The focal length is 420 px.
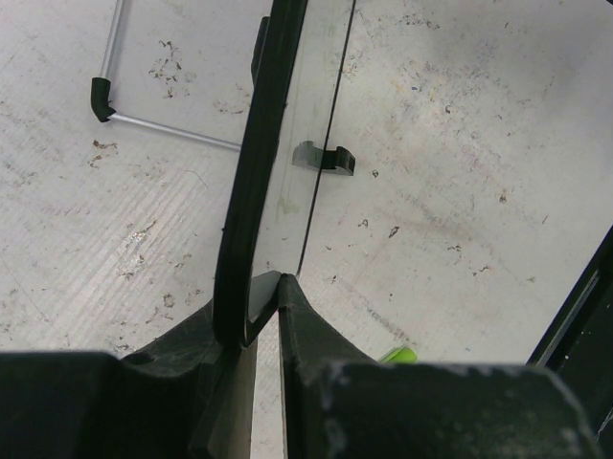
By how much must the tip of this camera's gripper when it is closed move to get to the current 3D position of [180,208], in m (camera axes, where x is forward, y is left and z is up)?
(0.116, 0.067, 0.032)

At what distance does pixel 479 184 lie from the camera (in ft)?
1.057

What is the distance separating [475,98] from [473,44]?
41 millimetres

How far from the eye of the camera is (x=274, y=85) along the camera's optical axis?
0.081 metres

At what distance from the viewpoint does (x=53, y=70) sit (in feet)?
0.802

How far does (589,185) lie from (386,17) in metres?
0.213

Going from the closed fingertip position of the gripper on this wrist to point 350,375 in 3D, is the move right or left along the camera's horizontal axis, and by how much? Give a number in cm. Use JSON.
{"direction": "right", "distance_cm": 1.8}

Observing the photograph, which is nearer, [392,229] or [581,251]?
[392,229]

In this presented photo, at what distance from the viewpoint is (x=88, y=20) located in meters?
0.250

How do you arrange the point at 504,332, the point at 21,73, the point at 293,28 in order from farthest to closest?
the point at 504,332
the point at 21,73
the point at 293,28

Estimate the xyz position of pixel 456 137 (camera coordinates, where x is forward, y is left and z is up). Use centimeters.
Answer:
(31.7, -11.1, 6.9)

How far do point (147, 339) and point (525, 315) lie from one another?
283 mm

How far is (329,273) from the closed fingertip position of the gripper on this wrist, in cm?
14.6

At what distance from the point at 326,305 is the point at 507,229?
0.155 metres

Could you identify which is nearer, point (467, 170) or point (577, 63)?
point (467, 170)

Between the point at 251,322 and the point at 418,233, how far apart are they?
22.5cm

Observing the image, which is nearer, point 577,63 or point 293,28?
point 293,28

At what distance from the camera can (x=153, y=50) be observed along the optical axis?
260mm

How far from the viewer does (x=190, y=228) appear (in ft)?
0.872

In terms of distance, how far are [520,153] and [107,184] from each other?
0.303m

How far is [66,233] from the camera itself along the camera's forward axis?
24.6 cm

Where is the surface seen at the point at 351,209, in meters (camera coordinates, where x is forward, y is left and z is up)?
(0.295, -0.032, 0.014)

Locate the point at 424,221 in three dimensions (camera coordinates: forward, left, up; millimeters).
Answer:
(310, -86, 6)

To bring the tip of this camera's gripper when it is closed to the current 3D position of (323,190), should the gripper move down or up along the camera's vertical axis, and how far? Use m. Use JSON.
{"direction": "up", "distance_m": 0.046}

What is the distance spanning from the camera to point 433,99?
12.29 inches

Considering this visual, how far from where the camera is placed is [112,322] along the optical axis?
25.3 centimetres

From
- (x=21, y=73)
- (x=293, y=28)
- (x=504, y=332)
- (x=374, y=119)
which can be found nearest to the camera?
(x=293, y=28)
